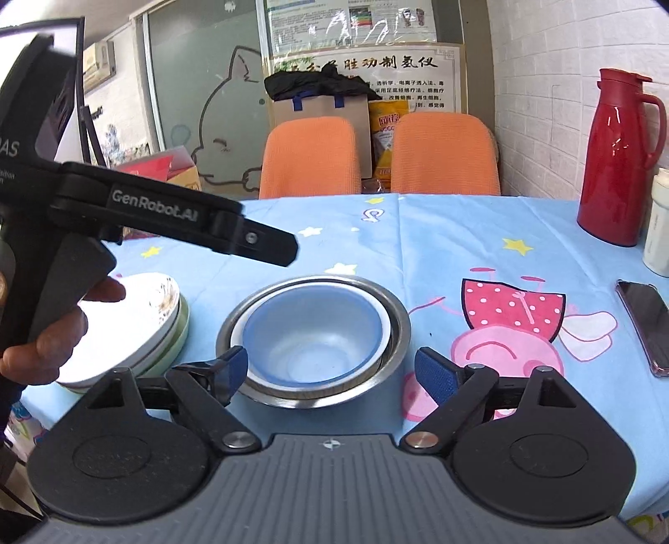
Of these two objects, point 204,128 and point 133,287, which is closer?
point 133,287

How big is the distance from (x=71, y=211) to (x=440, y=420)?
0.435 ft

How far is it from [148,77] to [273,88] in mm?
960

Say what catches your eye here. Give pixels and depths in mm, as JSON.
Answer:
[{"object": "translucent blue plastic bowl", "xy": [311, 330], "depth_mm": 268}, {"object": "steel bowl", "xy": [397, 330], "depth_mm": 212}]

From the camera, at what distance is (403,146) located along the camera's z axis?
0.933m

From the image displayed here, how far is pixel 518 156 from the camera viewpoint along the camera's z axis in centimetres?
95.7

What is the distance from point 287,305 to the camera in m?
0.259

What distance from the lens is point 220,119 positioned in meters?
1.460

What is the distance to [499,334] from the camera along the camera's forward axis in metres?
0.247

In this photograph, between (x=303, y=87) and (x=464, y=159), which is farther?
(x=303, y=87)

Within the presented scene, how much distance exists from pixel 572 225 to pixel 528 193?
58.9cm

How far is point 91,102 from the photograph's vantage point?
1.485 m

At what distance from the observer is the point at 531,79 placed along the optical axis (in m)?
0.708

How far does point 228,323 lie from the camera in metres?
0.231

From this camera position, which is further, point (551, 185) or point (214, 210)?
point (551, 185)

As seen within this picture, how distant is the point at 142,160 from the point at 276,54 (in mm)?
1064

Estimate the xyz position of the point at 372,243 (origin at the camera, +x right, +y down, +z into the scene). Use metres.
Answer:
(0.052, -0.042, 0.422)

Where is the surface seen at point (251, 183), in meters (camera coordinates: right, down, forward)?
(-0.457, -0.501, 1.628)
